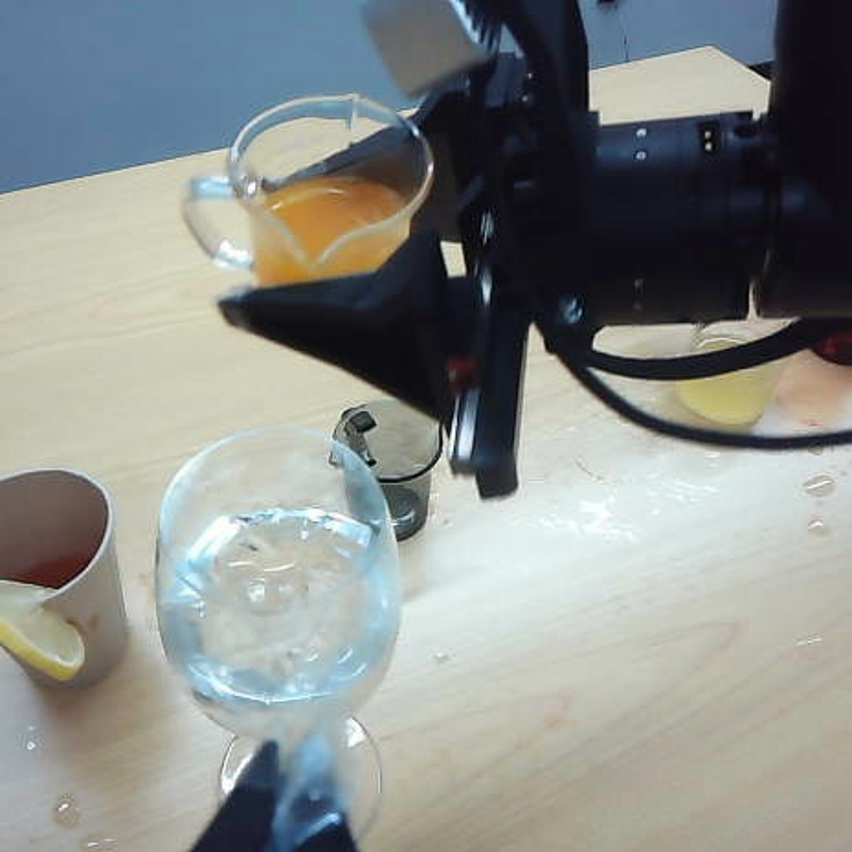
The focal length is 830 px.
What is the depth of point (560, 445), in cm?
52.0
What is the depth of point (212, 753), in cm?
38.9
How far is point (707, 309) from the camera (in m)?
0.23
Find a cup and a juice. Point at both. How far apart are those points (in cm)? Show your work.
Cup: at (35, 527), depth ≈ 40.1 cm
Juice: at (322, 210), depth ≈ 25.3 cm
Difference across the image ≈ 18.3 cm
Depth difference = 40.1 - 25.3 = 14.8 cm
Straight-line distance = sqrt(difference across the image^2 + depth difference^2) = sqrt(18.3^2 + 14.8^2) = 23.5 cm
